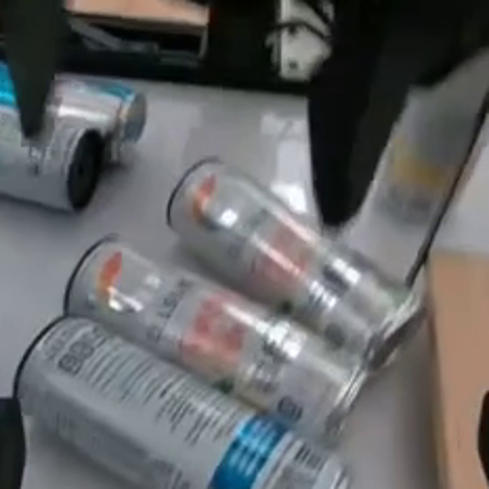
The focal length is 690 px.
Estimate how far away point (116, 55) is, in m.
0.568
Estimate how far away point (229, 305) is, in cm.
34.2
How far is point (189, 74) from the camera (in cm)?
57.6
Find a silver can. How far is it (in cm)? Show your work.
Position in the image: (269, 252)
Opposite edges: (177, 185), (400, 342)
Size in the image = √((400 − 177)² + (342 − 185)²) = 273 px
True size ≈ 16.0 cm
Depth = focal length × true size / size in the image = 690 × 16.0 / 273 = 40.4 cm
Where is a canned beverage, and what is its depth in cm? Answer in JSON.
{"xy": [210, 456], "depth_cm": 29.0}
